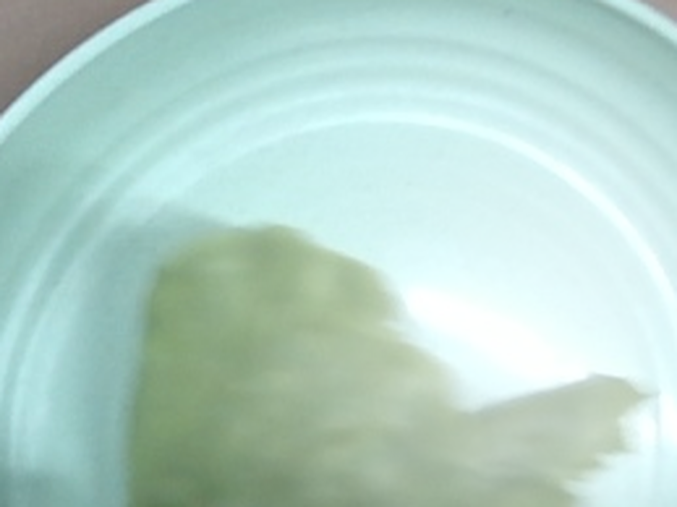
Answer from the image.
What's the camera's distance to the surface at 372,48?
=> approximately 19.3 centimeters
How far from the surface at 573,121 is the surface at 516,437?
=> approximately 6.5 centimeters
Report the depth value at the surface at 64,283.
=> approximately 18.8 centimeters
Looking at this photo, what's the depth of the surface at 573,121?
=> approximately 20.4 centimeters
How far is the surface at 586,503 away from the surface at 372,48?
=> approximately 10.3 centimeters
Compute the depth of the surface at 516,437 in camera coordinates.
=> approximately 19.7 centimeters
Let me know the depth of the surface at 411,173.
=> approximately 20.2 centimeters
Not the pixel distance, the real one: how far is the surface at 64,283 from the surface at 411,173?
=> approximately 7.0 centimeters
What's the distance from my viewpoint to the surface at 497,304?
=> approximately 20.5 centimeters
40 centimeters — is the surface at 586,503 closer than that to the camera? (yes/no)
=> yes
